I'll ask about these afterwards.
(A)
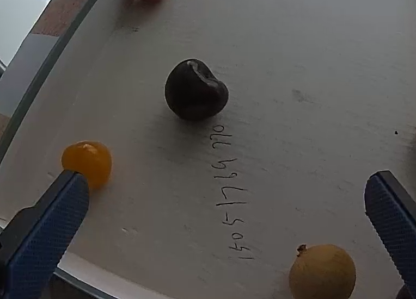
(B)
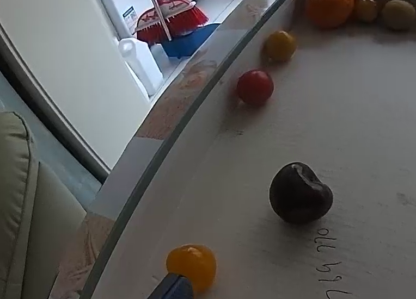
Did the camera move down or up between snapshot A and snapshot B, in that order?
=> up
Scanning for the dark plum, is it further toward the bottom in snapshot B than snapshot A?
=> yes
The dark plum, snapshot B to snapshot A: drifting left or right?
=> left
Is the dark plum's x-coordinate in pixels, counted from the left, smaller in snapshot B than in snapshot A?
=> no
